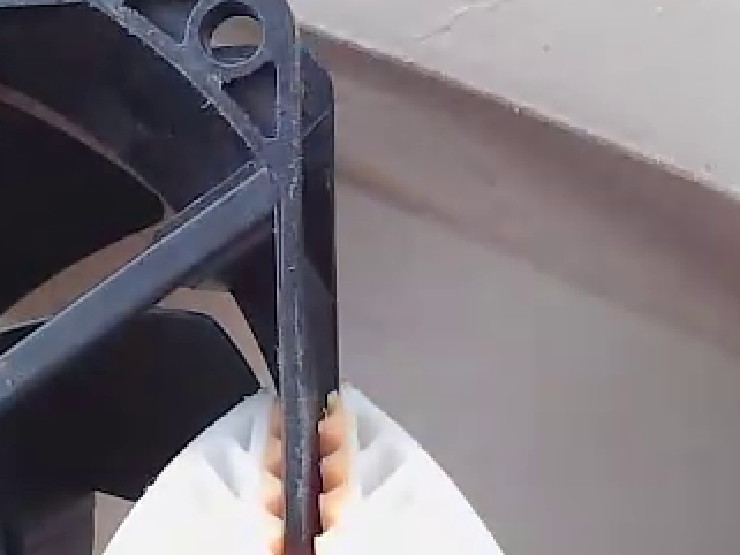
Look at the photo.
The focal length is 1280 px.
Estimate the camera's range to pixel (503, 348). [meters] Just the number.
0.218
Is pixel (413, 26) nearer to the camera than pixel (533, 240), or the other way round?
pixel (413, 26)
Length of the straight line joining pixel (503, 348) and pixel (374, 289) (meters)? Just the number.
0.026
